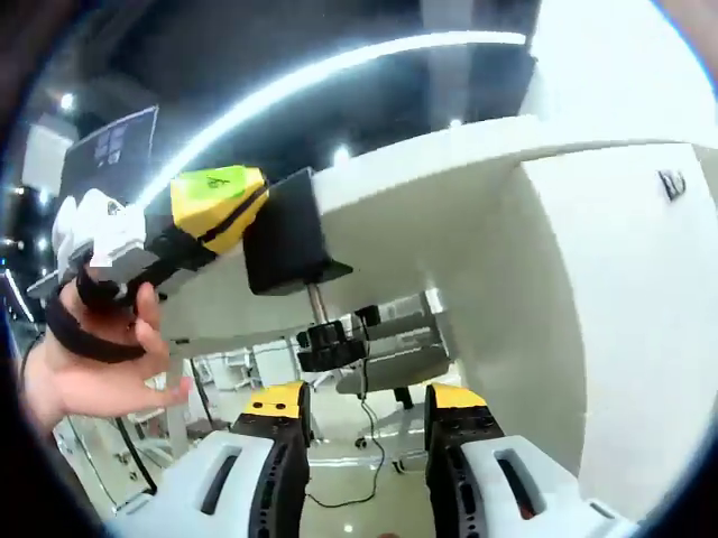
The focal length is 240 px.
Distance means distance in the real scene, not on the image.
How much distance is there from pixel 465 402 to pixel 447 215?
0.12 m

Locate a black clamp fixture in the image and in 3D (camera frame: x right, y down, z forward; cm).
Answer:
(286, 230), at (-4.0, -1.9, 10.8)

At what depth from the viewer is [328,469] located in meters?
0.80

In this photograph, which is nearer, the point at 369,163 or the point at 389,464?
the point at 369,163

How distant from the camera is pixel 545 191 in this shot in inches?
3.59

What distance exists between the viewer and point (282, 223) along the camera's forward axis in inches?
4.31

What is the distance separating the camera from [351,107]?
2.22 metres

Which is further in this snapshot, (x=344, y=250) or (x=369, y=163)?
(x=344, y=250)

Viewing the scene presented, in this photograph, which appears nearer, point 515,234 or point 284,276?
point 284,276

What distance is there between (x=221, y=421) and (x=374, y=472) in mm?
1319

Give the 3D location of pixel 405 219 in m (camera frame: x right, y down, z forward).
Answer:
(0.022, -0.032, 0.145)

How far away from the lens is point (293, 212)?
0.355 ft

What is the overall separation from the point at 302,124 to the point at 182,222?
2.82 metres

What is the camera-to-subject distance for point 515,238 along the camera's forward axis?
13.5 cm

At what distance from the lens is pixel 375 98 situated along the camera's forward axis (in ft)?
7.12

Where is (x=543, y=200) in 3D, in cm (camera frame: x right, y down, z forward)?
(8.7, -3.5, 9.2)

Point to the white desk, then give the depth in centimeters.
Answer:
(449, 179), 11.3 centimeters

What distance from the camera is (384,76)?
6.216 feet

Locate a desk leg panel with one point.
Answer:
(607,314)

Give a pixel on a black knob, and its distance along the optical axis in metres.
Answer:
(330, 342), 0.116 metres

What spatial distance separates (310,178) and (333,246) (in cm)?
5.4
